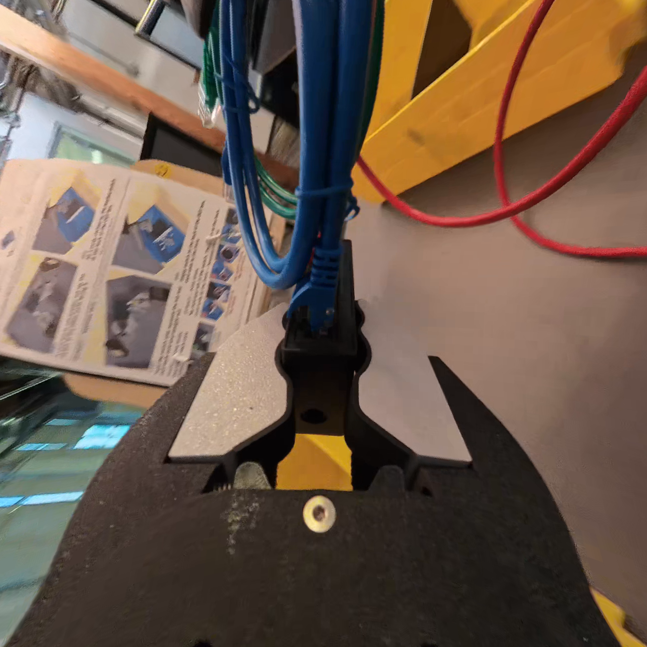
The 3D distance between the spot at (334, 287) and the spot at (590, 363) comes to 20.7cm.
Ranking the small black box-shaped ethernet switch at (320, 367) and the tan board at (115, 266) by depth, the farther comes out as the tan board.
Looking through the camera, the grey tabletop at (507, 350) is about 22.6cm away.
